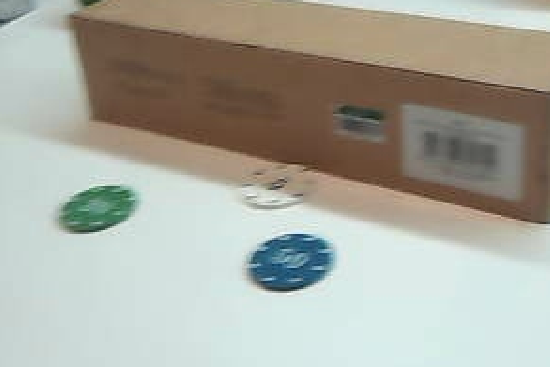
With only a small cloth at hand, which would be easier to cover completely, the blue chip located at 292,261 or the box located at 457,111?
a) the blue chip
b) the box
a)
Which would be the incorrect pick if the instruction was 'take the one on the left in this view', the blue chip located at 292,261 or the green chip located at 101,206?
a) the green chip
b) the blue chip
b)
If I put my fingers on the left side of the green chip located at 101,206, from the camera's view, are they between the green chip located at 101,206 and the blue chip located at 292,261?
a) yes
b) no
b)
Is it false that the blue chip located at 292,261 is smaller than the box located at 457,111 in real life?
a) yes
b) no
b)
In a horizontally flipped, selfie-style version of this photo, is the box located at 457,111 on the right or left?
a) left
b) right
a)
